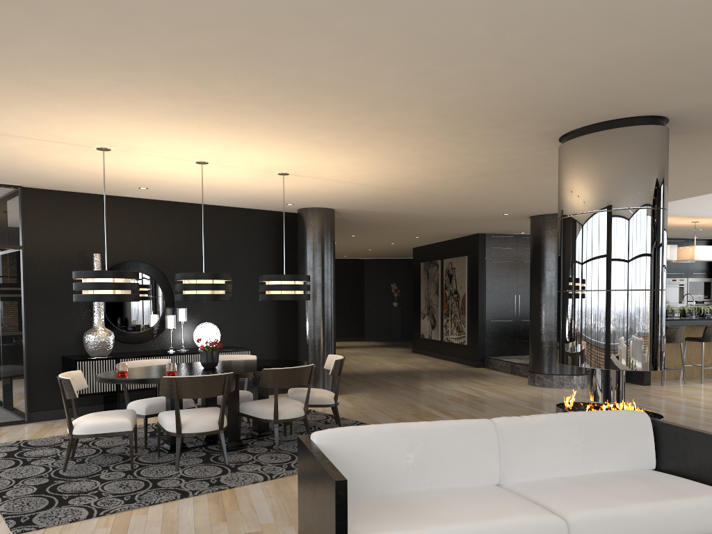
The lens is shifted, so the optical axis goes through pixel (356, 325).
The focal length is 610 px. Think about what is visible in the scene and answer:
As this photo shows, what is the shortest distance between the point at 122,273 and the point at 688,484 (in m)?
4.37

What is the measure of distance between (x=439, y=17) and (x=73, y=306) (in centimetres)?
608

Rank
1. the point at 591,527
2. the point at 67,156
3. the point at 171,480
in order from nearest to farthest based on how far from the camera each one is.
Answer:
the point at 591,527, the point at 171,480, the point at 67,156

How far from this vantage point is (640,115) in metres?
4.41

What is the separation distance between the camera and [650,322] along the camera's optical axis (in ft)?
14.7

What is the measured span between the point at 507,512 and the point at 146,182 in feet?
18.6

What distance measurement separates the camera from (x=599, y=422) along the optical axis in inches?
132

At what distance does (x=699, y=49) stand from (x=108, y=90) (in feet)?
11.1

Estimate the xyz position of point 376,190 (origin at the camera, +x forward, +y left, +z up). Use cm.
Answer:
(740, -25, 164)

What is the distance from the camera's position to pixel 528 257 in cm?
1270

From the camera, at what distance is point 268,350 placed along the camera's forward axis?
911 centimetres

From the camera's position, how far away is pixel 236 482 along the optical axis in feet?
15.6

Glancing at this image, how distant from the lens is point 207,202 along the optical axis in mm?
8303

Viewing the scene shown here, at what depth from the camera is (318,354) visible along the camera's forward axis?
29.1 ft

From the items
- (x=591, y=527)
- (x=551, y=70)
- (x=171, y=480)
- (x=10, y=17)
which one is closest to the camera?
(x=591, y=527)

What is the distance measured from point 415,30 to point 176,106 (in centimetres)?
190

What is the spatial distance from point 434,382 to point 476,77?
7.20m

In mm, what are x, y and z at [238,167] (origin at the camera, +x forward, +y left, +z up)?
(6099, 1171, 1569)

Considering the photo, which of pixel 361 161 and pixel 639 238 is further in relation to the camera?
pixel 361 161

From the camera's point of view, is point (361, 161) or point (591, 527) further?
point (361, 161)

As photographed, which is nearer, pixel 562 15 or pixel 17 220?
pixel 562 15

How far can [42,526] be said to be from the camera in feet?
12.7

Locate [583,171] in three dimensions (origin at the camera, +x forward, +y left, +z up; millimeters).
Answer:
(4697, -1737, 1182)
